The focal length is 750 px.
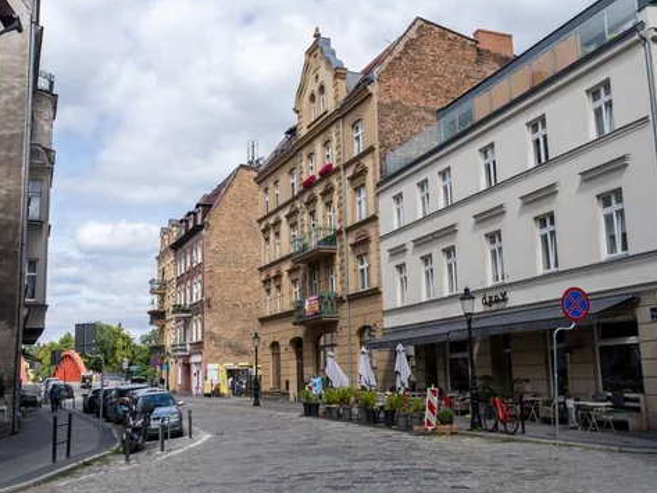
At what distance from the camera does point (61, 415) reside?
124 feet

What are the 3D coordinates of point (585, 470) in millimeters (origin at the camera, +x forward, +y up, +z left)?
(12388, -3680, -4229)

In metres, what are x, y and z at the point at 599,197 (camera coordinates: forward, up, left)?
(20.75, 1.35, -7.49)

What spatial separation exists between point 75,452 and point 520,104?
16758 mm

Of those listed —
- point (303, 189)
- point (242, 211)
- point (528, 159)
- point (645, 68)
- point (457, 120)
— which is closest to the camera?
point (645, 68)

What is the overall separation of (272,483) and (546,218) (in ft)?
47.8

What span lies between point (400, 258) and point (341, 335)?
6.58 meters

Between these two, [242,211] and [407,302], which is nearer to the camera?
[407,302]

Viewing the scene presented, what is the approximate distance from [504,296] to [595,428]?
6.57 meters

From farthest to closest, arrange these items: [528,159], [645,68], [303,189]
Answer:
[303,189] → [528,159] → [645,68]

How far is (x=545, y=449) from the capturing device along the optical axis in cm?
1577

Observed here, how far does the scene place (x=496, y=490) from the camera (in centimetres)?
1029

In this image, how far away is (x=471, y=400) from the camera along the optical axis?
2053cm

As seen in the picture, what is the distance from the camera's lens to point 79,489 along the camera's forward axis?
40.4 feet

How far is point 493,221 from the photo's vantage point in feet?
83.8

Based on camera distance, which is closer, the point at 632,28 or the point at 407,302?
the point at 632,28

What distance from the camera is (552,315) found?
2099cm

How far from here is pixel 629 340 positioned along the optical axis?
63.6 ft

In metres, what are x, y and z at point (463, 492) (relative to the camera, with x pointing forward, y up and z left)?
(10.21, -3.34, -1.83)

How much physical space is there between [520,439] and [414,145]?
16810 millimetres

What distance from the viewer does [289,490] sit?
35.3 feet

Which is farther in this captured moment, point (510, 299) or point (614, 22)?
point (510, 299)

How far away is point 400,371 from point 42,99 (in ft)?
61.2
